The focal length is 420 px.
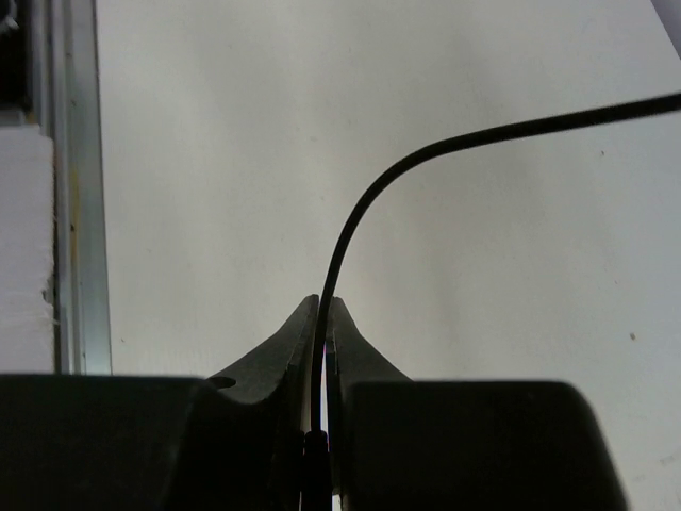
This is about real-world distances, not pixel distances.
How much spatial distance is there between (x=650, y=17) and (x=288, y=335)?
0.70 meters

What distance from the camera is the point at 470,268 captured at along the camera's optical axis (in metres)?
0.41

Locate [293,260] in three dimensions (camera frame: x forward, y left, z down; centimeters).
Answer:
(38.8, 4.4, -0.1)

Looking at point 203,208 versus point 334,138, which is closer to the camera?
point 203,208

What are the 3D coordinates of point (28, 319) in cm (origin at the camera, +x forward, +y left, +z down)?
(34.0, 25.8, 4.8)

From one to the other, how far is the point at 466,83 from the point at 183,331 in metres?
0.40

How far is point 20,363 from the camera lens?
13.01 inches

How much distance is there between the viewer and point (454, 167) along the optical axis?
44.0 cm

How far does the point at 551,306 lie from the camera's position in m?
0.41

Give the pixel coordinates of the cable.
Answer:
(355, 213)

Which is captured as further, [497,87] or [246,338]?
[497,87]

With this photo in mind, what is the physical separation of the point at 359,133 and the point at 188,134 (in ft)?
0.56

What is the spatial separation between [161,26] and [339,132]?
227 mm

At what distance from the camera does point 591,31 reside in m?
0.53

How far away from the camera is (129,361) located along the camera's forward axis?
343 millimetres

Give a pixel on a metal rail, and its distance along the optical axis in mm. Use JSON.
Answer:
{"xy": [75, 213], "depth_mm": 379}

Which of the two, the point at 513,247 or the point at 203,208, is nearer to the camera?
the point at 203,208

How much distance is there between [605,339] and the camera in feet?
1.32

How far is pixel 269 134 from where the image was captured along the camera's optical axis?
423mm
